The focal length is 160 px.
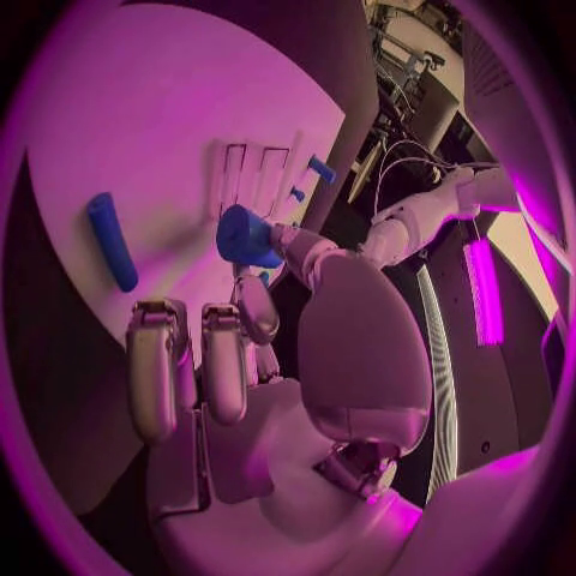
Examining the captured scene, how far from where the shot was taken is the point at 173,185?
84 millimetres

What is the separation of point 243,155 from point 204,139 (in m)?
0.031

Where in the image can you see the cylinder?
[112,240]

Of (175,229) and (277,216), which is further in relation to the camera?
(277,216)

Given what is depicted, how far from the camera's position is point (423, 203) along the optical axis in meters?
0.293

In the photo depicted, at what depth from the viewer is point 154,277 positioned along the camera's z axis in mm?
107

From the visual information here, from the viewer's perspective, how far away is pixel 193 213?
11.3cm

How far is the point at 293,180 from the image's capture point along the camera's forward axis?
220 mm

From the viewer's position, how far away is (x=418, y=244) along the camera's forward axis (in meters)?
0.297

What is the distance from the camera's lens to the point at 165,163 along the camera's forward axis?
0.071m

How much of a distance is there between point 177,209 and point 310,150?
202mm

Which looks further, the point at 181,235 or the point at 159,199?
the point at 181,235

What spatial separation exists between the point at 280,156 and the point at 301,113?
63 millimetres

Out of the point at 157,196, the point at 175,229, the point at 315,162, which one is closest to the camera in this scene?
the point at 157,196

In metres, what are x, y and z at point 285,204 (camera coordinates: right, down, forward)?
(0.000, -0.104, 0.243)

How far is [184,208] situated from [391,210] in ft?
1.389

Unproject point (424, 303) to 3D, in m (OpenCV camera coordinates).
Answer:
(2.202, 0.204, 1.992)

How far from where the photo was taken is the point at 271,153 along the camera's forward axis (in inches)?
5.07
